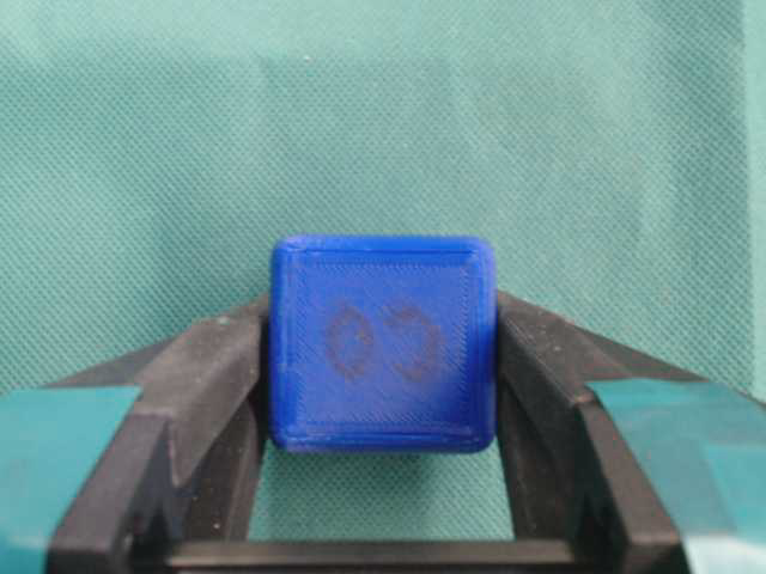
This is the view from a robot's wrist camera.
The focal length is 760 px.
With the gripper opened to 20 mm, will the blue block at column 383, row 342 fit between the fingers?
Nope

